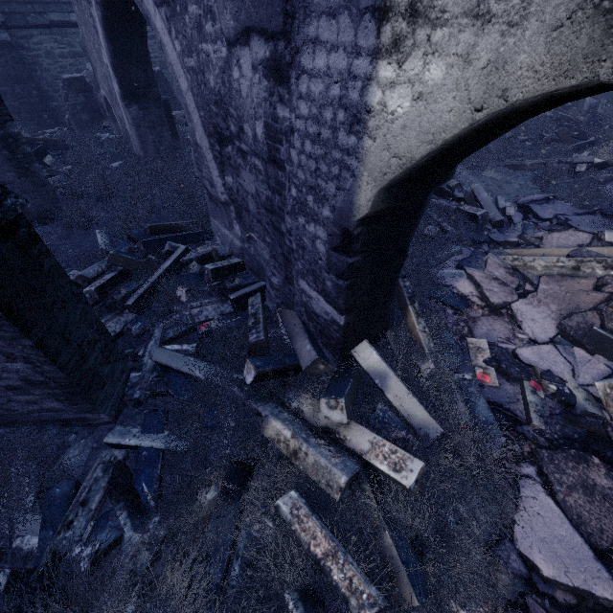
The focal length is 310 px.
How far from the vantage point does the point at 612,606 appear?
2062 mm

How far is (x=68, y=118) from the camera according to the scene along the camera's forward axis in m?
9.88

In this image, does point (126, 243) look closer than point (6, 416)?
No

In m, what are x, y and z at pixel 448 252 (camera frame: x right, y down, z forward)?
(2.33, -0.89, 5.03)

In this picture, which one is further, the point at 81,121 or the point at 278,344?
the point at 81,121

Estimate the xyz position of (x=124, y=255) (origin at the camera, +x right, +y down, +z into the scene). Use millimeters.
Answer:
(-2577, -724, 4328)

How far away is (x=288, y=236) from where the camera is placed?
3039 mm

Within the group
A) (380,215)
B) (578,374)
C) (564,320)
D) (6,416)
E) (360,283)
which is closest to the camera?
(380,215)

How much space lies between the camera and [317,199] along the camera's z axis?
237 cm

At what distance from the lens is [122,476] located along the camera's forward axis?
8.66ft

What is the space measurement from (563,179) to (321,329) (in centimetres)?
769

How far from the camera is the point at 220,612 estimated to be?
2.05m

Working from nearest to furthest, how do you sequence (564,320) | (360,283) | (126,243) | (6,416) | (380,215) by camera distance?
(380,215), (360,283), (6,416), (564,320), (126,243)

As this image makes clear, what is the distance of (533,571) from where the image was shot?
2.28 metres

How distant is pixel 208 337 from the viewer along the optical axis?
369cm

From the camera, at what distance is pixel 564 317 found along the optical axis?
389 cm

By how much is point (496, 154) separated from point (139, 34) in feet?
29.8

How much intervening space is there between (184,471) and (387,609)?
1.79 metres

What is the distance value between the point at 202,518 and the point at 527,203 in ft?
25.0

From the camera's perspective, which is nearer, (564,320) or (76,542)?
(76,542)

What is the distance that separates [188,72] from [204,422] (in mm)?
3693

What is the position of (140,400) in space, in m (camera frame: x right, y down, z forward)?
(-1.74, 0.99, 3.21)

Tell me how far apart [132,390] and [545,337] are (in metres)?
4.90
